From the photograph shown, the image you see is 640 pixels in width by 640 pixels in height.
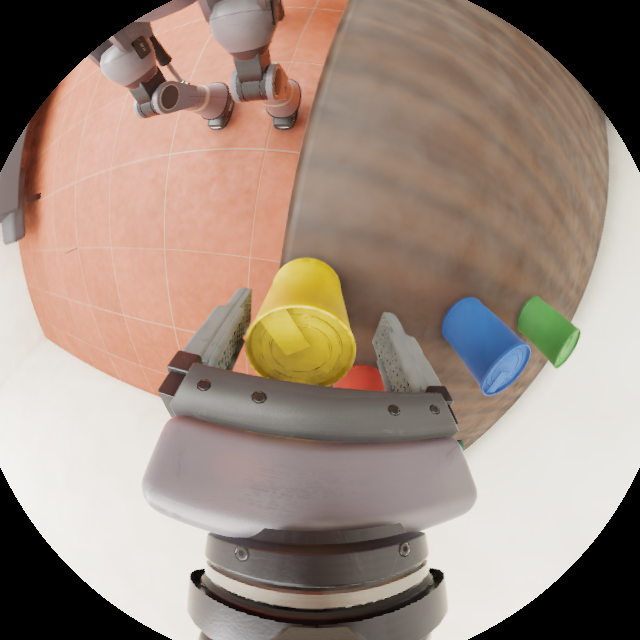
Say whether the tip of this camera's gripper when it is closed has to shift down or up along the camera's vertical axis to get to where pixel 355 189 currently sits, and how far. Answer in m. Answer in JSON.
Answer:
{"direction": "up", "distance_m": 0.090}

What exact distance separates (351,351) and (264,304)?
0.051 metres

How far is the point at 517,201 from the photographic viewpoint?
118 mm

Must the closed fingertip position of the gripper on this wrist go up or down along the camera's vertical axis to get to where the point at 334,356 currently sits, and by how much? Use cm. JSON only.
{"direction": "down", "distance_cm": 2.1}

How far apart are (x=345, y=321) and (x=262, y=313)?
3.9cm

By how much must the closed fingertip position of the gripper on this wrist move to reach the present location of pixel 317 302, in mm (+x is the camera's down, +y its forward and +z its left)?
(-6, -58, -2)

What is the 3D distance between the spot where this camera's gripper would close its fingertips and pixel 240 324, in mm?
55

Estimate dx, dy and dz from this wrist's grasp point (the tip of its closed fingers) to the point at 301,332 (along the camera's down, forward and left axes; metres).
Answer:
(0.008, -0.056, 0.006)

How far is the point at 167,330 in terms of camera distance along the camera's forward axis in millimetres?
1126

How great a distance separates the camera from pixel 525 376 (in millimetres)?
255

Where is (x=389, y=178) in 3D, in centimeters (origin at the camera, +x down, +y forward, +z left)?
(-10.2, 12.4, -5.0)

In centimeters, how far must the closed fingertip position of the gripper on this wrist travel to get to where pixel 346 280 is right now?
4.0

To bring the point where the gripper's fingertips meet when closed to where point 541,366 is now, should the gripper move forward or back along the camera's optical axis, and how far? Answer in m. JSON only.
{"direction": "forward", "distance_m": 0.094}

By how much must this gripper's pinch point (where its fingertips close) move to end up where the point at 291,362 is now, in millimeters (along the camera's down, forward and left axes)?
(25, -43, 12)

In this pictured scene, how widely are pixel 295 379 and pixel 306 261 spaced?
0.274 feet

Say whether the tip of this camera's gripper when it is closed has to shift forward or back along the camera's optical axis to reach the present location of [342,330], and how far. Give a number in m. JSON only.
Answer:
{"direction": "back", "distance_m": 0.053}

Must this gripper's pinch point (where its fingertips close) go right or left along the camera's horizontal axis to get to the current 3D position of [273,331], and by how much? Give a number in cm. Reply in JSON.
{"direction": "left", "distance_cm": 1.9}

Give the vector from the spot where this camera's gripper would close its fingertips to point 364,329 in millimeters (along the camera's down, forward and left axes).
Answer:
(11, 38, -44)

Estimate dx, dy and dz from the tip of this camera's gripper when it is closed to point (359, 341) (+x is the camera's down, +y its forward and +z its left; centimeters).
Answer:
(2.3, 4.5, -4.0)

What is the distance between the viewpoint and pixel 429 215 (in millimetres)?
137
